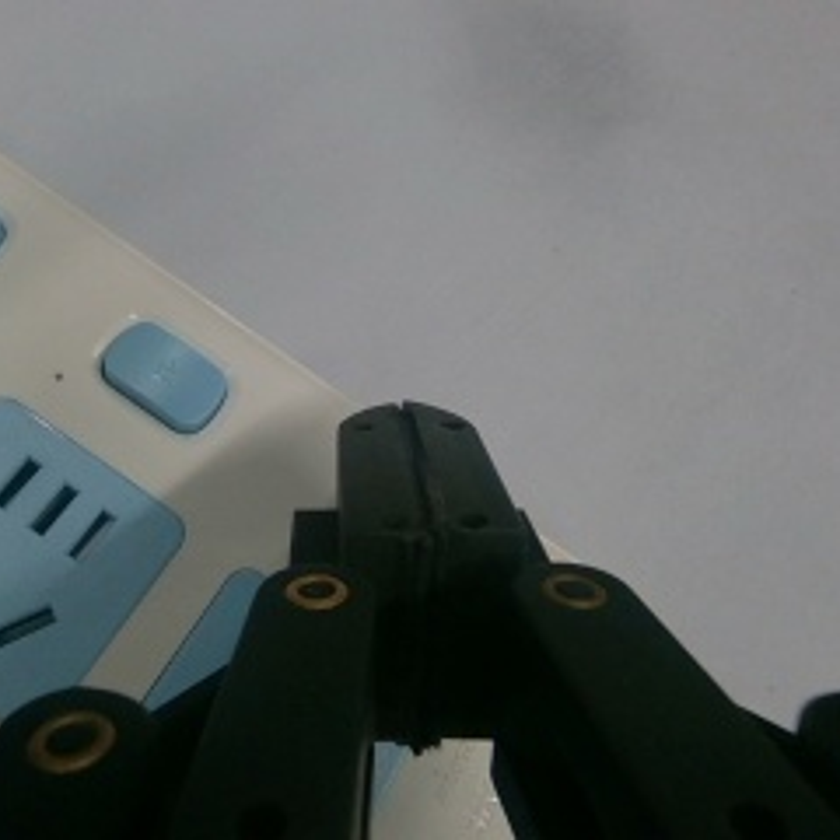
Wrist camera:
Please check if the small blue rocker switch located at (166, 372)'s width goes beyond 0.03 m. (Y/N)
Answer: N
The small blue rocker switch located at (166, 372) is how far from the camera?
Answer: 11.4 cm
